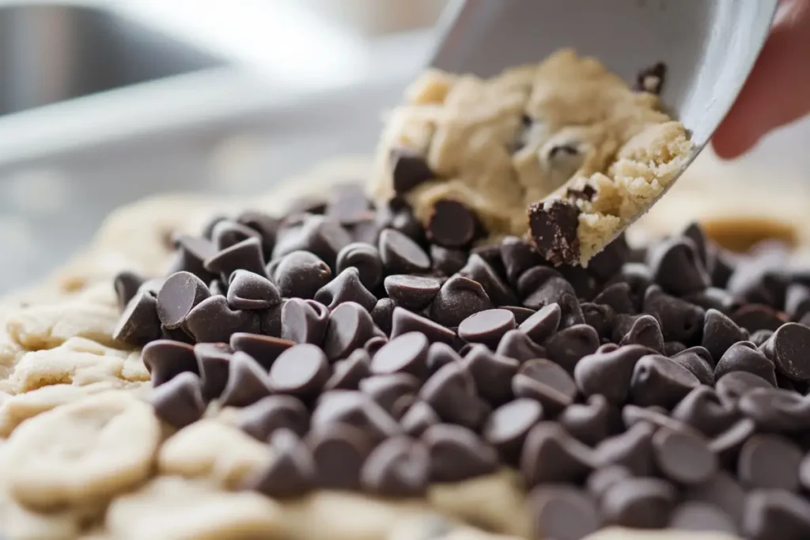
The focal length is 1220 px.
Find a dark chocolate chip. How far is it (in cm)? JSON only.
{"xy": [639, 503], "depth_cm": 14.8}
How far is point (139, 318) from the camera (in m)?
0.19
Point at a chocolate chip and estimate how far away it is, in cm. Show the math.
Pixel: (355, 413)
Opposite edges: (317, 403), (400, 428)
Span in the image = √((400 − 317)² + (428 − 403)²) = 87 px
Real span ≈ 1.1 cm
Depth = focal length × real span / span in the image = 1220 × 1.1 / 87 = 15.4 cm
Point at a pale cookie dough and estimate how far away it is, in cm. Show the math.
Pixel: (534, 151)
Opposite edges: (380, 144), (686, 156)
Span in the image = √((686 − 380)² + (156 − 144)²) = 306 px
Real span ≈ 5.3 cm
Depth = focal length × real span / span in the image = 1220 × 5.3 / 306 = 21.1 cm
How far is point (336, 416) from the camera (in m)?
0.16
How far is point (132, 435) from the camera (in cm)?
16.1
